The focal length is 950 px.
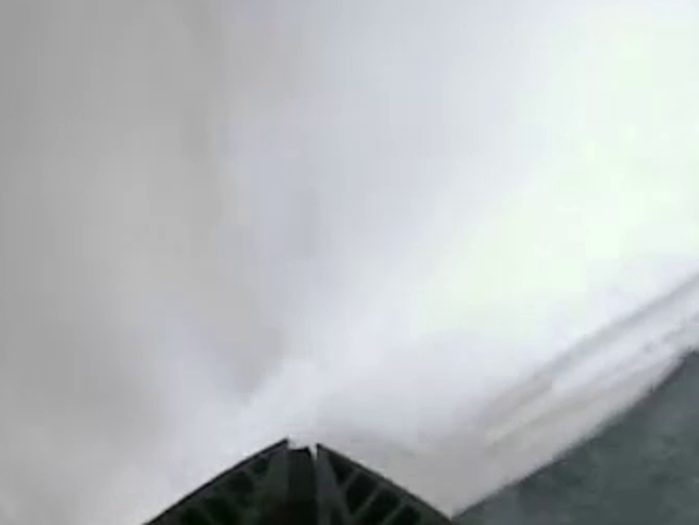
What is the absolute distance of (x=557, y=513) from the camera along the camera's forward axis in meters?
0.14

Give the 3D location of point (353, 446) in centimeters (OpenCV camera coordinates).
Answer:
(0.1, 2.7, 13.7)

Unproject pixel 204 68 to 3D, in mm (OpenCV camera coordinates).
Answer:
(-19, -26, 130)

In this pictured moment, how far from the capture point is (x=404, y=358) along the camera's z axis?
135 mm

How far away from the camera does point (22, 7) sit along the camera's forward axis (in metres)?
0.13

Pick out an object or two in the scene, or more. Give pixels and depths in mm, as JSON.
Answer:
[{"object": "white shirt", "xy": [345, 171], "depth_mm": 133}]

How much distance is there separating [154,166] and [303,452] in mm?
44

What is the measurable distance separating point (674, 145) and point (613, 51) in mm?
15

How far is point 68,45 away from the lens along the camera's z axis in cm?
12.9

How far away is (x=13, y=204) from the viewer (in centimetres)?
13.5

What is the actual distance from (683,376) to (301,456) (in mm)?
57

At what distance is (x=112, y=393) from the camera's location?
13.9cm

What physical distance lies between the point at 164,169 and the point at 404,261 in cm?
3.5

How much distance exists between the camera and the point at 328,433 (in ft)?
0.45

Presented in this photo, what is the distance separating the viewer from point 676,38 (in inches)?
4.94
